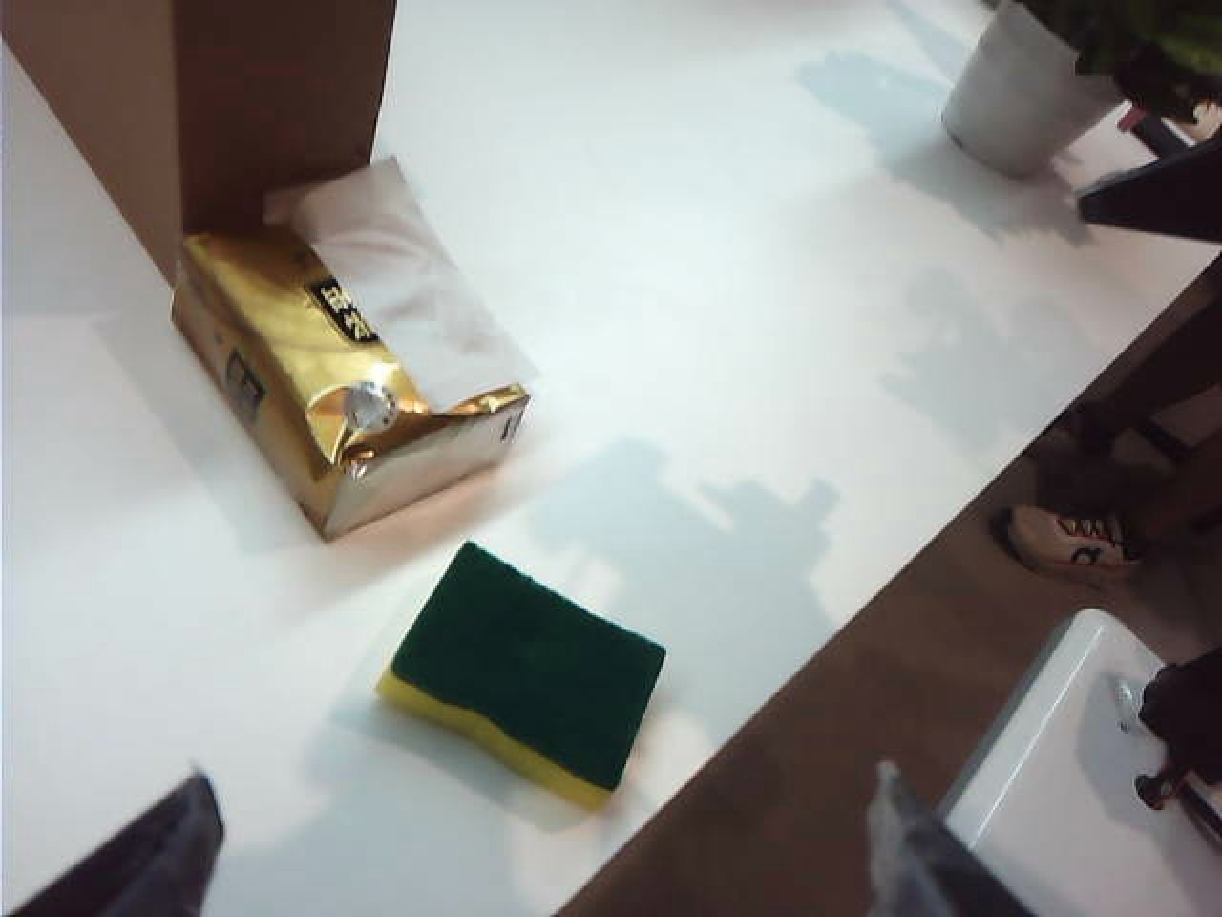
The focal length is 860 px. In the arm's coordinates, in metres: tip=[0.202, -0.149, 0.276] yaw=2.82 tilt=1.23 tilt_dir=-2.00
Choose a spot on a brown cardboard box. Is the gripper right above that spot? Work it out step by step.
Brown cardboard box: at (201, 106)
Going straight down, the gripper lands: below the image
Offset right in the image ≈ -0.131 m
Offset up in the image ≈ 0.287 m
Image right, in the arm's axes = (cos(yaw), sin(yaw)) = (cos(2.82), sin(2.82)) = (-0.949, 0.316)
Image up, in the arm's axes = (-sin(yaw), cos(yaw)) = (-0.316, -0.949)
Move = offset right * image right + offset up * image up = -0.131 * (-0.949, 0.316) + 0.287 * (-0.316, -0.949) = (0.034, -0.314) m
Goal = tip + move = (0.202, -0.149) + (0.034, -0.314) = (0.236, -0.463) m
Length of the move = sqrt(0.034^2 + (-0.314)^2) = 0.316 m
Lined up (within 0.02 m)? 0.316 >= 0.02, so no
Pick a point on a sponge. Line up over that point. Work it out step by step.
Sponge: at (503, 660)
Going straight down, the gripper lands: below the image
Offset right in the image ≈ 0.029 m
Offset up in the image ≈ 0.133 m
Image right, in the arm's axes = (cos(yaw), sin(yaw)) = (cos(2.82), sin(2.82)) = (-0.949, 0.316)
Image up, in the arm's axes = (-sin(yaw), cos(yaw)) = (-0.316, -0.949)
Move = offset right * image right + offset up * image up = 0.029 * (-0.949, 0.316) + 0.133 * (-0.316, -0.949) = (-0.070, -0.117) m
Goal = tip + move = (0.202, -0.149) + (-0.070, -0.117) = (0.132, -0.266) m
Length of the move = sqrt((-0.070)^2 + (-0.117)^2) = 0.136 m
Already lined up (within 0.02 m)? 0.136 >= 0.02, so no
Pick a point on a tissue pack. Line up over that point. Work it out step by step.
Tissue pack: at (333, 409)
Going straight down, the gripper lands: below the image
Offset right in the image ≈ -0.058 m
Offset up in the image ≈ 0.210 m
Image right, in the arm's axes = (cos(yaw), sin(yaw)) = (cos(2.82), sin(2.82)) = (-0.949, 0.316)
Image up, in the arm's axes = (-sin(yaw), cos(yaw)) = (-0.316, -0.949)
Move = offset right * image right + offset up * image up = -0.058 * (-0.949, 0.316) + 0.210 * (-0.316, -0.949) = (-0.011, -0.218) m
Goal = tip + move = (0.202, -0.149) + (-0.011, -0.218) = (0.191, -0.367) m
Length of the move = sqrt((-0.011)^2 + (-0.218)^2) = 0.218 m
Already lined up (within 0.02 m)? 0.218 >= 0.02, so no
